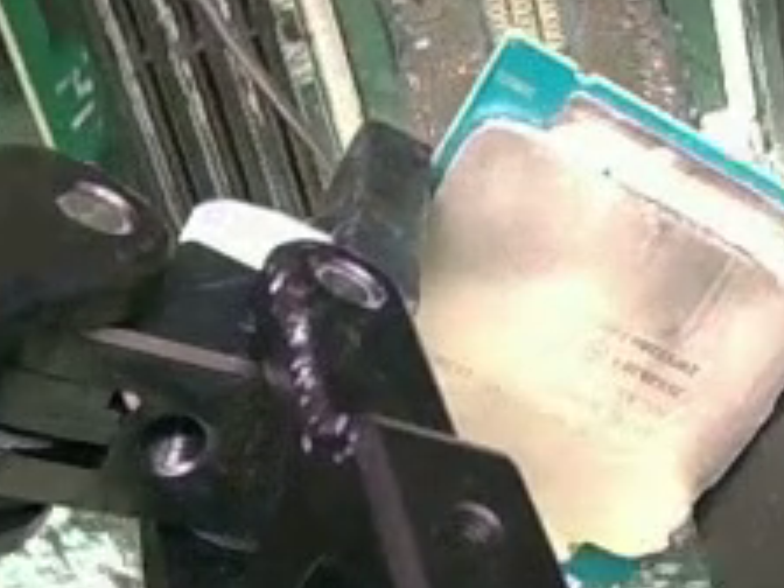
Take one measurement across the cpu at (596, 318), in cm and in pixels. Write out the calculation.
Physical size ≈ 4.1 cm
Opposite edges: (429, 220), (764, 417)
Size in the image = √((764 − 429)² + (417 − 220)²) = 389 px
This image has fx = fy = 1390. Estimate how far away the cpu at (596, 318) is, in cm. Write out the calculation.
Depth = focal length × physical size ÷ size in the image = 1390 × 4.1 ÷ 389 = 14.7 cm
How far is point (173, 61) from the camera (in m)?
0.255
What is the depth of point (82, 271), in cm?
10.2
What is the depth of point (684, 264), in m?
0.138
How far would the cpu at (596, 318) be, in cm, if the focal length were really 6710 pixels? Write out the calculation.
Depth = focal length × physical size ÷ size in the image = 6710 × 4.1 ÷ 389 = 70.7 cm
